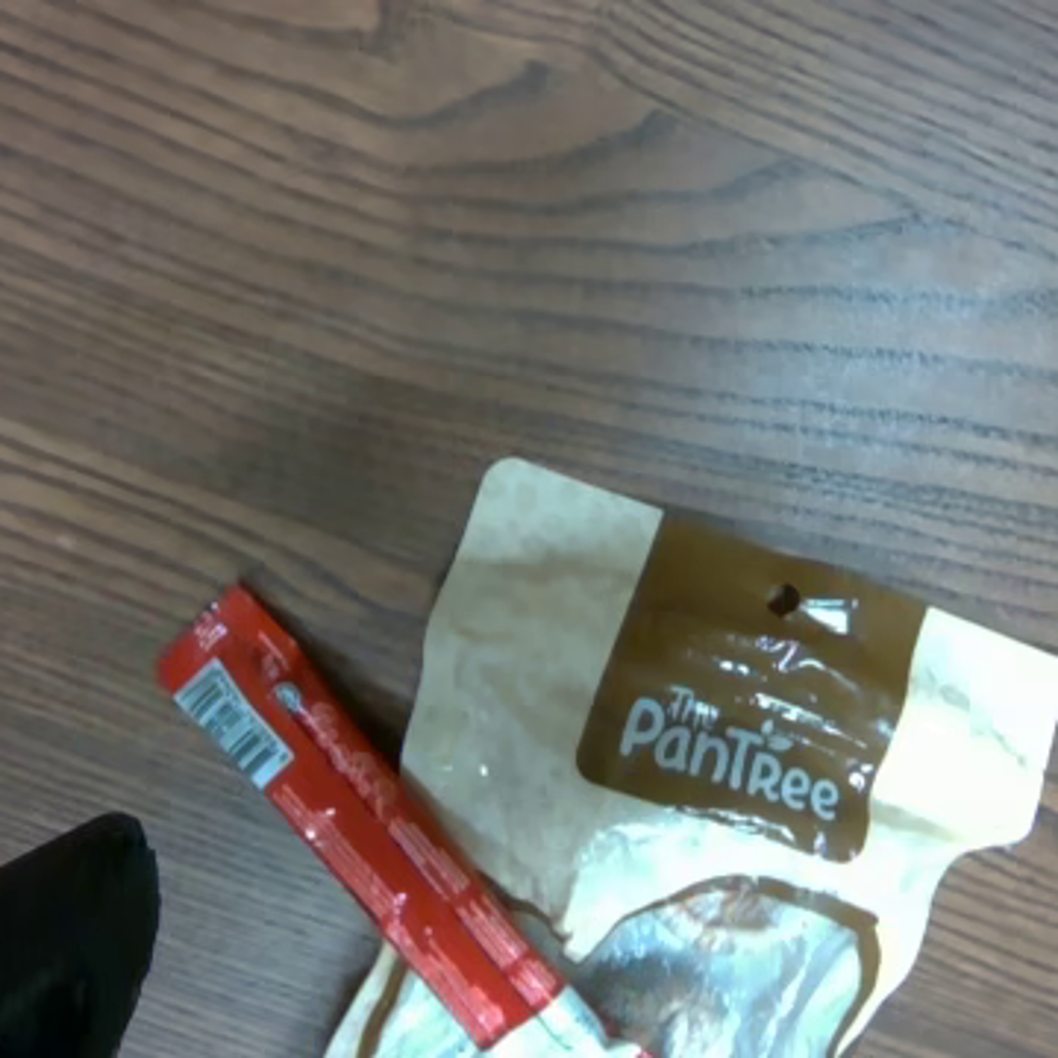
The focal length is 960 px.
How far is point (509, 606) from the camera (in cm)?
22.5
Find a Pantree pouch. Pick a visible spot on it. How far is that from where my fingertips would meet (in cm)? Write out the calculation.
Where the fingertips would meet: pixel (634, 870), depth ≈ 9.5 cm
Pantree pouch: pixel (721, 739), depth ≈ 22.0 cm
Forward = object depth − fingertip depth = 22.0 − 9.5 = 12.5 cm
Right of the fingertips ≈ 1.9 cm
Down from the fingertips ≈ 1.4 cm
Straight-line distance = √(forward² + right² + down²) = √(12.5² + 1.9² + 1.4²) = 12.7 cm
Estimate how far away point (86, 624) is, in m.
0.236
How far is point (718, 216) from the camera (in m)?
0.224
